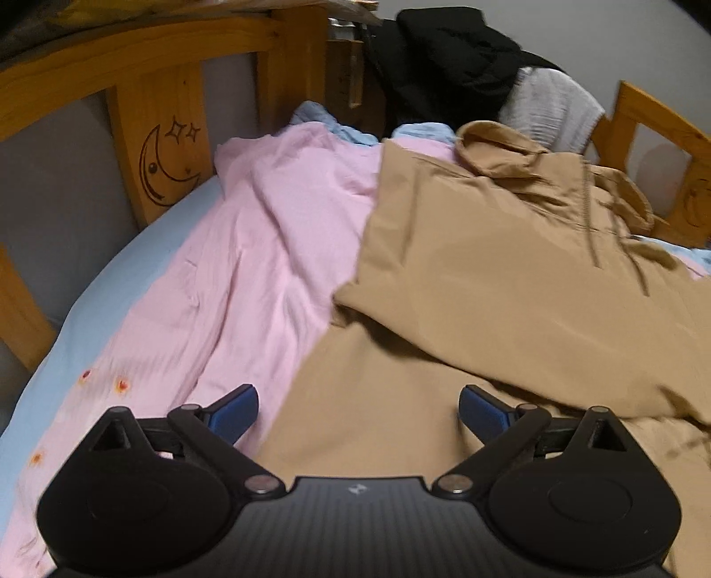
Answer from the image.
the pink quilt at pixel x=249, y=266 to the blue sheet at pixel x=111, y=284 straight line: 128 mm
the blue sheet at pixel x=111, y=284 rearward offset from the surface at x=158, y=334: 30 mm
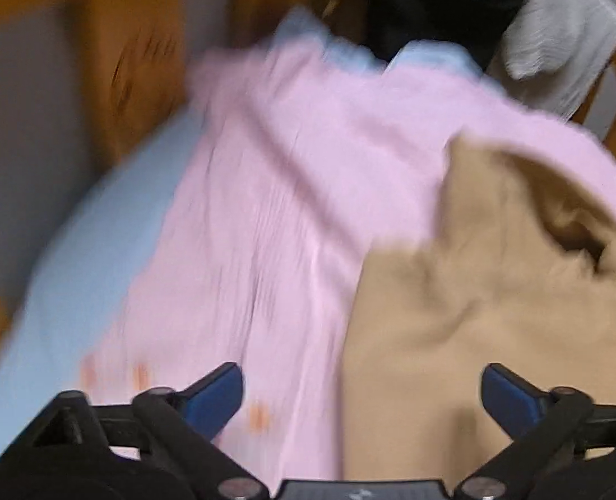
the surface at x=318, y=454 to the white towel at pixel x=559, y=30 straight line: 948 mm
the white towel at pixel x=559, y=30 rearward offset from the surface at x=318, y=454: 520 mm
